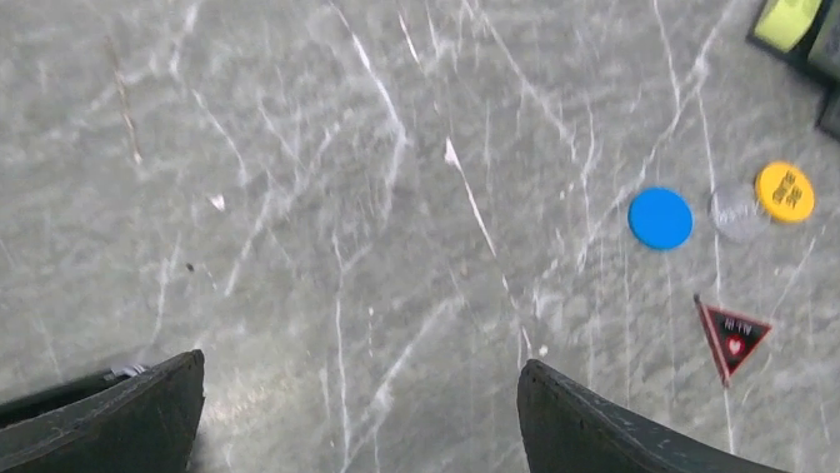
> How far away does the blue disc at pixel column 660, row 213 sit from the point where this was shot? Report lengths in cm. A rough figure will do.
The blue disc at pixel column 660, row 213 sits about 42 centimetres away.
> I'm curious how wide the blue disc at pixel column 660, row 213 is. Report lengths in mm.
I'd put it at 50 millimetres.
